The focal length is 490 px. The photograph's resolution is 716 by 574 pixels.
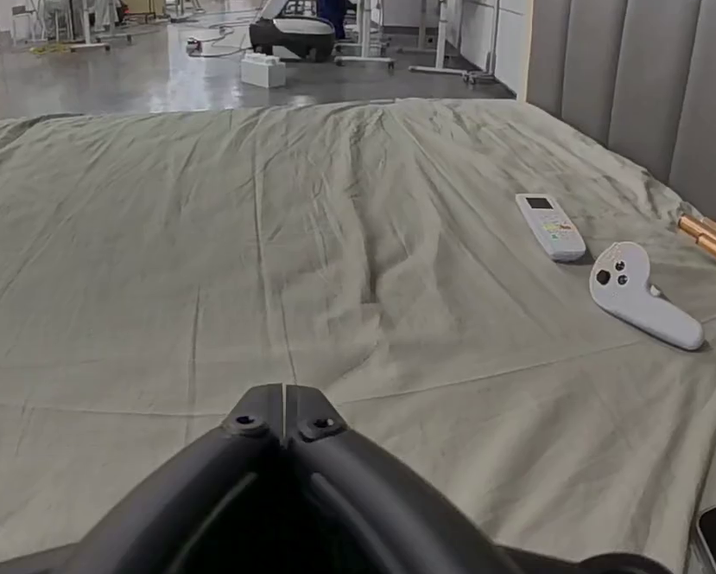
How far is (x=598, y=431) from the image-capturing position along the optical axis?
329 millimetres

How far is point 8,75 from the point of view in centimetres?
359.3

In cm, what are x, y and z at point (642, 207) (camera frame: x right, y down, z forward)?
(39.9, -9.0, 61.4)

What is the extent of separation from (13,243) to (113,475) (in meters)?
0.347

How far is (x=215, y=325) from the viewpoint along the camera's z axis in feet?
1.317

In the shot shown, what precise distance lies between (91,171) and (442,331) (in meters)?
0.553

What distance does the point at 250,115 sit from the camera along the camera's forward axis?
35.04 inches

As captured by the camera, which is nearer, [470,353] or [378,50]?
[470,353]

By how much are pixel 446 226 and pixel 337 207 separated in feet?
0.433

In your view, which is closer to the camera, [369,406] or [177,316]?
[369,406]

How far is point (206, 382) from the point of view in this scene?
35.0 cm

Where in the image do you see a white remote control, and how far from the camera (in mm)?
[549, 227], 538 mm

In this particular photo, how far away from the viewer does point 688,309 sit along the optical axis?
1.451 feet

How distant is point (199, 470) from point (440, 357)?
1.071 ft

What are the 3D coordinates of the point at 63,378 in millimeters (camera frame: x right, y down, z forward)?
(-219, 79, 329)

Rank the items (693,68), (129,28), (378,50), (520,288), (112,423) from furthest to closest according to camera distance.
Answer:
(129,28) > (378,50) > (693,68) > (520,288) > (112,423)

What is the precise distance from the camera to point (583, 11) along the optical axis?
2.460 ft

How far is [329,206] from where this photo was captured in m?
0.589
